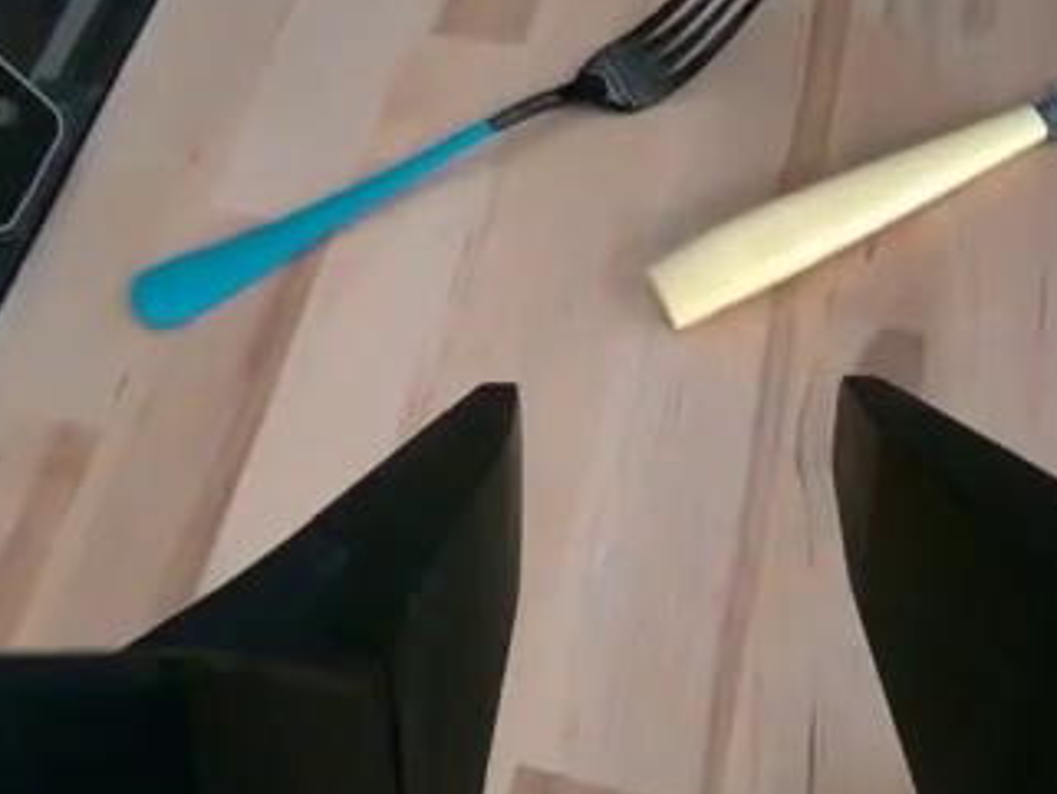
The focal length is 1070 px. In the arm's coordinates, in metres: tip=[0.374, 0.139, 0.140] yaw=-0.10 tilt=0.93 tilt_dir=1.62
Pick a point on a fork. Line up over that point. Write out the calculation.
Fork: at (643, 67)
Going straight down, the gripper lands at: (757, 680)
Offset right in the picture: about -0.017 m
Offset up in the picture: about 0.166 m
Picture right, in the arm's axes = (cos(yaw), sin(yaw)) = (cos(-0.10), sin(-0.10)) = (0.995, -0.100)
Picture up, in the arm's axes = (-sin(yaw), cos(yaw)) = (0.100, 0.995)
Move = offset right * picture right + offset up * picture up = -0.017 * (0.995, -0.100) + 0.166 * (0.100, 0.995) = (0.000, 0.167) m
Goal = tip + move = (0.374, 0.139) + (0.000, 0.167) = (0.374, 0.306) m
Distance to move = sqrt(0.000^2 + 0.167^2) = 0.167 m
Lined up to begin with (within 0.02 m)? 0.167 >= 0.02, so no
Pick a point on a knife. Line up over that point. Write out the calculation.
Knife: at (811, 222)
Going straight down, the gripper lands at: (757, 680)
Offset right in the picture: about 0.024 m
Offset up in the picture: about 0.104 m
Picture right, in the arm's axes = (cos(yaw), sin(yaw)) = (cos(-0.10), sin(-0.10)) = (0.995, -0.100)
Picture up, in the arm's axes = (-sin(yaw), cos(yaw)) = (0.100, 0.995)
Move = offset right * picture right + offset up * picture up = 0.024 * (0.995, -0.100) + 0.104 * (0.100, 0.995) = (0.034, 0.101) m
Goal = tip + move = (0.374, 0.139) + (0.034, 0.101) = (0.408, 0.240) m
Distance to move = sqrt(0.034^2 + 0.101^2) = 0.107 m
Lined up to begin with (within 0.02 m)? 0.107 >= 0.02, so no
